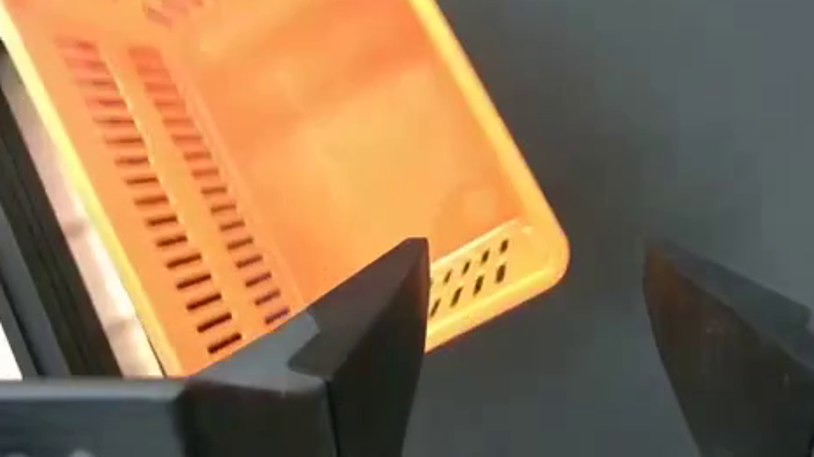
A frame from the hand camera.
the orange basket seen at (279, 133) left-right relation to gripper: Left.
